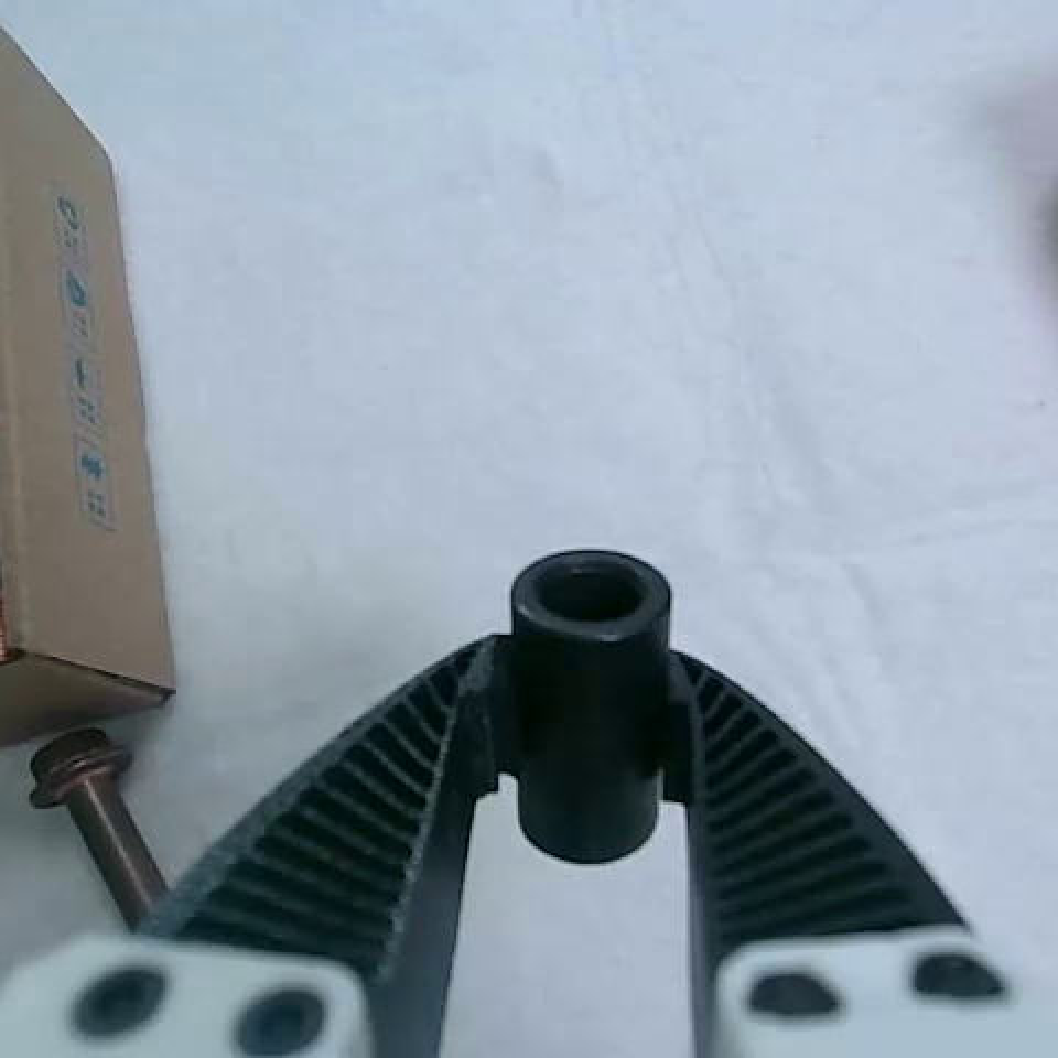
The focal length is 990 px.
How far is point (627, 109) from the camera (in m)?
0.257
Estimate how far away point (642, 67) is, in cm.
26.1
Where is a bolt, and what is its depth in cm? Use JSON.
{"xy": [100, 827], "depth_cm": 20.7}
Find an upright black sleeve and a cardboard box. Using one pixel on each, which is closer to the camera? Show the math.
Upright black sleeve: pixel (591, 702), depth ~ 12.6 cm
Cardboard box: pixel (31, 397), depth ~ 19.8 cm
Depths: 12.6 < 19.8
Closer to the camera: upright black sleeve
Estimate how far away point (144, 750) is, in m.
0.221
